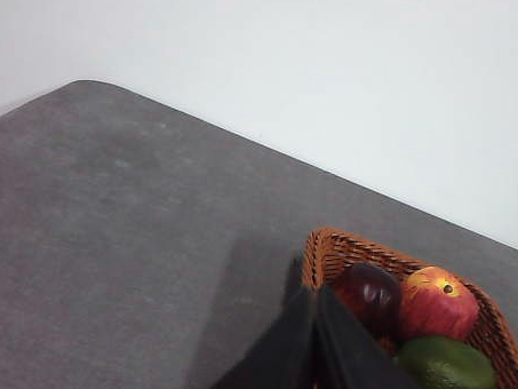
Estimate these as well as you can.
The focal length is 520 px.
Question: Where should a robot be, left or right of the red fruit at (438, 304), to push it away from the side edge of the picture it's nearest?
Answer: right

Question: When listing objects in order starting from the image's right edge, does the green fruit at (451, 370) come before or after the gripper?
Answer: before

